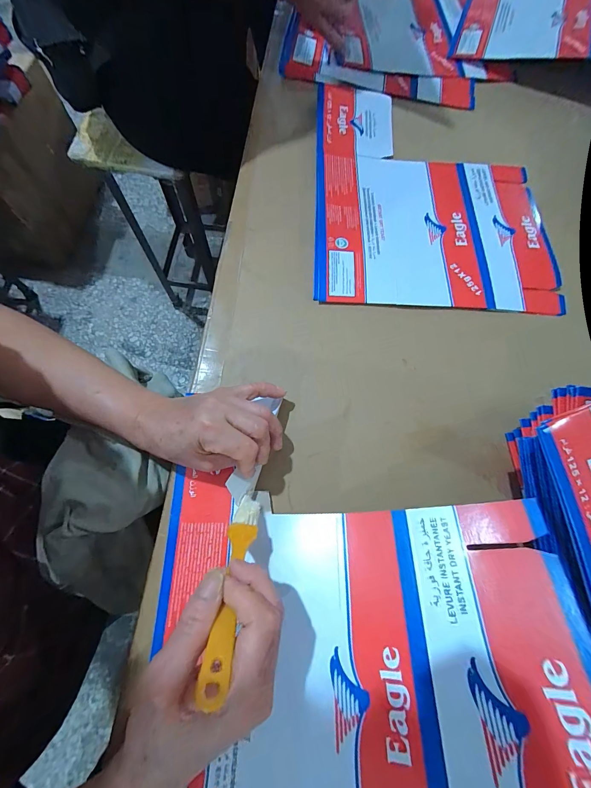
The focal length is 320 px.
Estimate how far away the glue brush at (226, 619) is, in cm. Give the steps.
Opposite edges: (252, 498), (206, 713)
Actual size parallel to the image plane ≈ 14.7 cm
Apparent size = √((252 - 206)² + (713 - 498)²) = 220 px
Depth = focal length · actual size / apparent size = 320 · 14.7 / 220 = 21.4 cm
